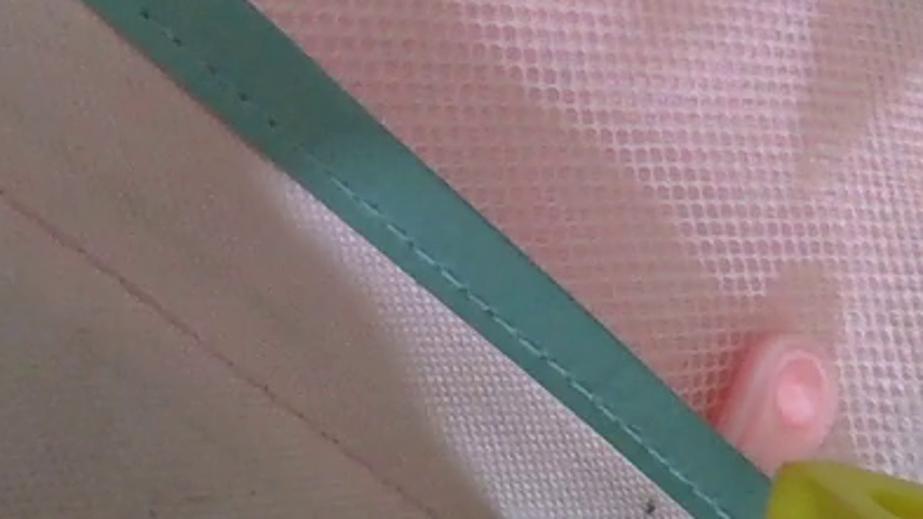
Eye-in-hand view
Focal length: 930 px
Query: To bring the pink stud to the teal strip, should the robot move it toward the left or the right side of the image?
Result: Left
Query: Would a 4 cm advance of the gripper leave its fingertips short of the spot where they're even with the teal strip?
Result: No
Query: To land on the teal strip, should the pink stud move up or down on screen?
Result: Up
